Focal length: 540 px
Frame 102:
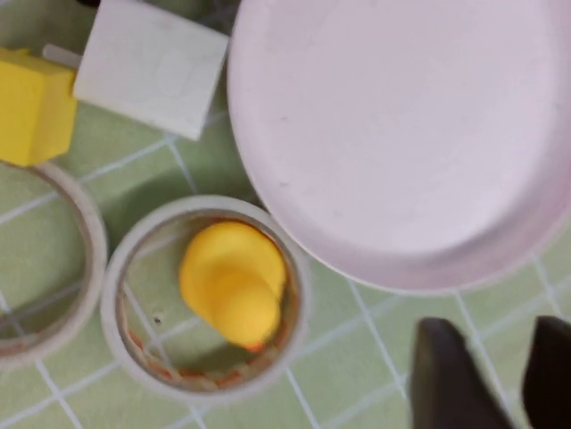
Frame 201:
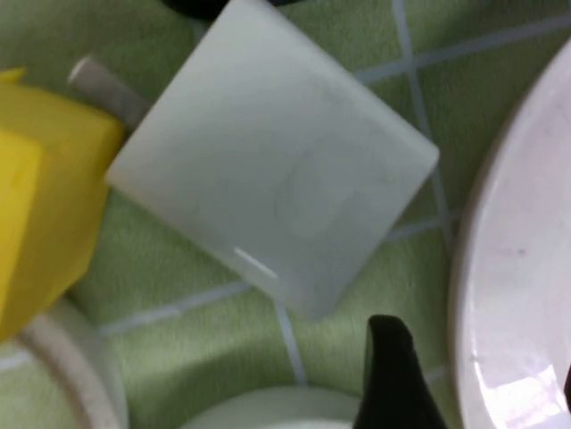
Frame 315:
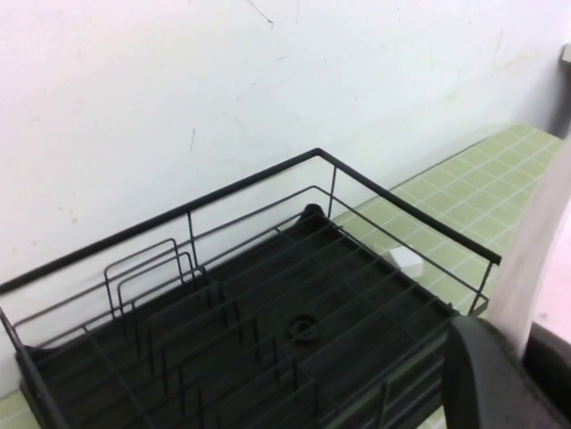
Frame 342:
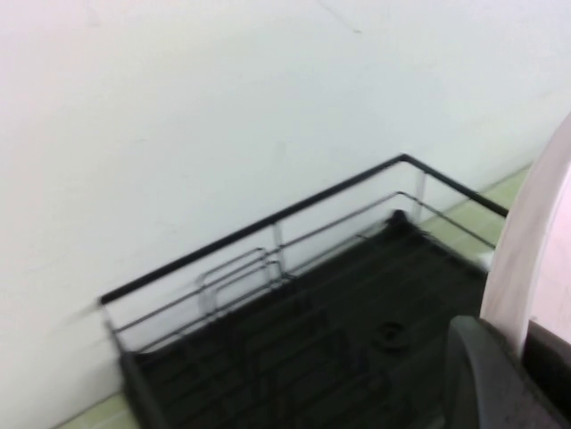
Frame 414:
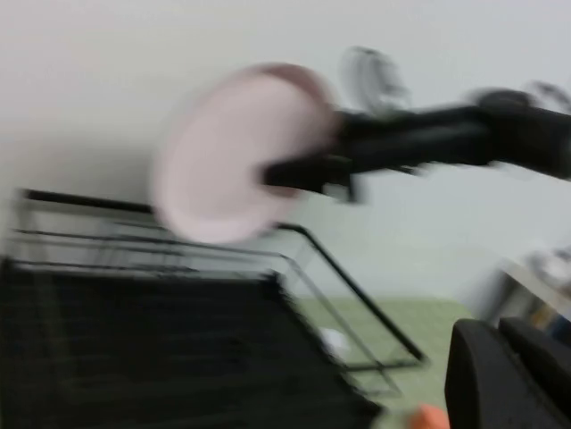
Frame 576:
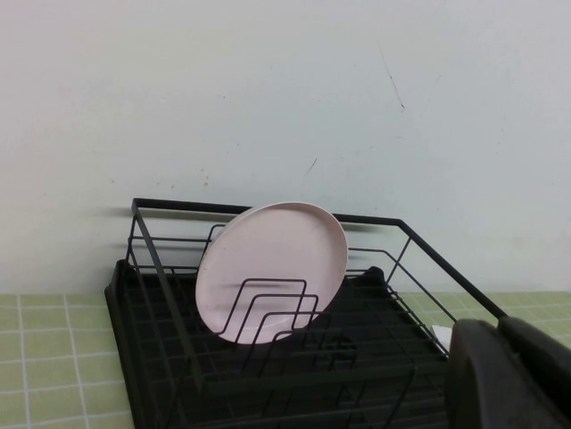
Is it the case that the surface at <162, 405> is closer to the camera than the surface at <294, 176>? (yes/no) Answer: yes
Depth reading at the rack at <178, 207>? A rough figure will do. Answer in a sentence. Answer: The image puts the rack at <178, 207> at a depth of 67 cm.
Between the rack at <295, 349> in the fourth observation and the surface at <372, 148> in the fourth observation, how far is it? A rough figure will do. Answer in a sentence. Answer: A string stretched from the surface at <372, 148> in the fourth observation to the rack at <295, 349> in the fourth observation would measure 28 cm.
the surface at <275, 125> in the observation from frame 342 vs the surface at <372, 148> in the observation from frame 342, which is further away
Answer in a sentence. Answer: Of the two, the surface at <275, 125> in the observation from frame 342 and the surface at <372, 148> in the observation from frame 342, the farther is the surface at <372, 148> in the observation from frame 342.
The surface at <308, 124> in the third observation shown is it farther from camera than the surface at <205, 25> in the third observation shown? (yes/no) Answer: yes
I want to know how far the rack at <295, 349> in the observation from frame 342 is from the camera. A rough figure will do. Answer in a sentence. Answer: The rack at <295, 349> in the observation from frame 342 has a depth from the camera of 62 cm.
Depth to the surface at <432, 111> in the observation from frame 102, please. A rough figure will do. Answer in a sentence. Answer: Seen from the camera, the surface at <432, 111> in the observation from frame 102 lies at a depth of 29 cm.
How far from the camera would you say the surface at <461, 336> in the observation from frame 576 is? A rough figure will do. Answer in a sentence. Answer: The distance from the camera to the surface at <461, 336> in the observation from frame 576 comes out to 11 cm.
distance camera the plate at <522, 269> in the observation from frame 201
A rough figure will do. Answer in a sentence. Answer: The plate at <522, 269> in the observation from frame 201 sits 16 cm from the camera.
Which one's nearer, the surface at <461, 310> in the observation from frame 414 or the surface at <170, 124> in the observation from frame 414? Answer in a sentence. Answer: Of the surface at <170, 124> in the observation from frame 414 and the surface at <461, 310> in the observation from frame 414, the one nearer the lens is the surface at <170, 124> in the observation from frame 414.
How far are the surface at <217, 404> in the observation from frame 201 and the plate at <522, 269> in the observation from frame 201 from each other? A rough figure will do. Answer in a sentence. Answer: A string stretched from the surface at <217, 404> in the observation from frame 201 to the plate at <522, 269> in the observation from frame 201 would measure 10 cm.
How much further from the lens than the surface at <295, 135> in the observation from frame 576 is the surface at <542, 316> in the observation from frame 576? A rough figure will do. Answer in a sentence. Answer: The difference in camera distance, the surface at <542, 316> in the observation from frame 576 minus the surface at <295, 135> in the observation from frame 576, is 27 cm.
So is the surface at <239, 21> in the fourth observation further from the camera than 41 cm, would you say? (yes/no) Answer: yes
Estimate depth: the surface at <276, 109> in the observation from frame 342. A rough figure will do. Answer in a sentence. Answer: The surface at <276, 109> in the observation from frame 342 appears at a camera distance of 59 cm.
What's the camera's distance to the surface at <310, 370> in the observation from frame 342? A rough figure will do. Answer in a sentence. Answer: The camera is separated from the surface at <310, 370> in the observation from frame 342 by 59 cm.
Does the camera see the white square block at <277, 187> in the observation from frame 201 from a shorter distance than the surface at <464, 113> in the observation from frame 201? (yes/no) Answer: yes
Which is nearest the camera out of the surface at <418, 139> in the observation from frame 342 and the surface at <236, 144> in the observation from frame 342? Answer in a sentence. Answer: Measured from the camera, the closer of the surface at <418, 139> in the observation from frame 342 and the surface at <236, 144> in the observation from frame 342 is the surface at <236, 144> in the observation from frame 342.
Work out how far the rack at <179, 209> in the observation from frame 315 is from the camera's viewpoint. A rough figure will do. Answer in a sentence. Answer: The depth of the rack at <179, 209> in the observation from frame 315 is 63 cm.
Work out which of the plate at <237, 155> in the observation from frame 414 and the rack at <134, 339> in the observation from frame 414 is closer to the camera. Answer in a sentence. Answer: Checking the plate at <237, 155> in the observation from frame 414 against the rack at <134, 339> in the observation from frame 414, the one with less depth is the plate.
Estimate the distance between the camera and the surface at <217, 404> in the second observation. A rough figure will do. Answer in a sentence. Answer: The camera is separated from the surface at <217, 404> in the second observation by 16 cm.
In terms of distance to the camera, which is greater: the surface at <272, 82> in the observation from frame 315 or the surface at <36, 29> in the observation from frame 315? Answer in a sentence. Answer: Comparing the surface at <36, 29> in the observation from frame 315 and the surface at <272, 82> in the observation from frame 315, the more distant object is the surface at <272, 82> in the observation from frame 315.
